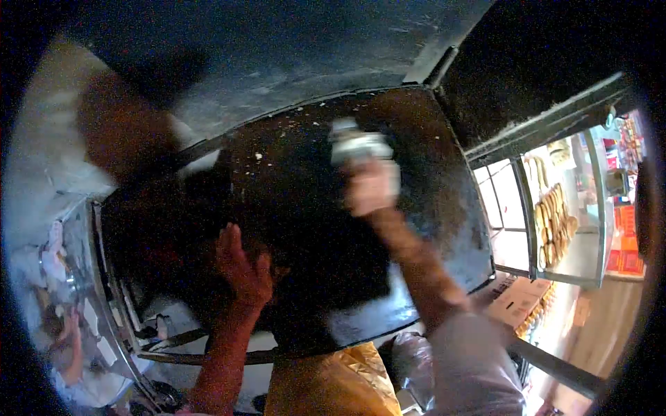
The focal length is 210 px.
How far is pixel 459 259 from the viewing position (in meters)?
0.450

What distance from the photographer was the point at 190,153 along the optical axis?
484 millimetres

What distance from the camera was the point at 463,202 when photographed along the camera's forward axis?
47.4cm

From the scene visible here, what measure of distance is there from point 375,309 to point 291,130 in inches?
18.44

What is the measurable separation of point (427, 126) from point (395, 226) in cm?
30.6

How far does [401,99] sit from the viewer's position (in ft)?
1.688

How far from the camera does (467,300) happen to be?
42.5cm

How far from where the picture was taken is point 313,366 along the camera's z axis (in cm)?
45.9

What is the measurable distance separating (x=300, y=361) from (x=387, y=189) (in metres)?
0.483

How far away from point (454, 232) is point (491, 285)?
0.695 feet

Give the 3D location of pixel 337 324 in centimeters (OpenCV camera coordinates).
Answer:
(2.2, 26.8, 45.1)

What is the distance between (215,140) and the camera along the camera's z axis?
0.492 metres

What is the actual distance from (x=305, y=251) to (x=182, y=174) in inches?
15.82

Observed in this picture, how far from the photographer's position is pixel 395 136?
1.604 ft

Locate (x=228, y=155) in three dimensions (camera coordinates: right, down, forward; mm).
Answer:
(-252, -141, 487)

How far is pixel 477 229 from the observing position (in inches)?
18.33

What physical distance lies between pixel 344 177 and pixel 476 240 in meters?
0.387

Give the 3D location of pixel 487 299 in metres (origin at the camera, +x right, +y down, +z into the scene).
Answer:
(0.441, 0.242, 0.426)
